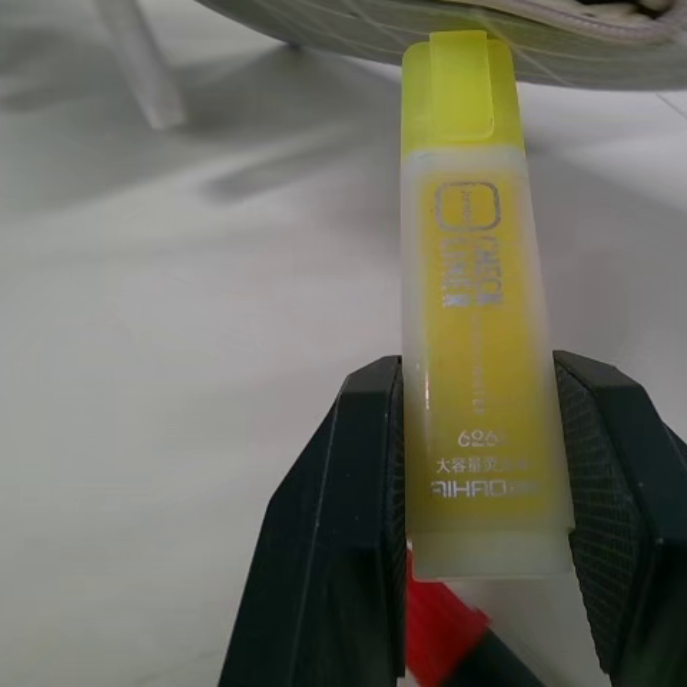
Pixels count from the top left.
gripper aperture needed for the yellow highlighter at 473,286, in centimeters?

2.3

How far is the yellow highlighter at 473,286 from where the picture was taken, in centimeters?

9.1

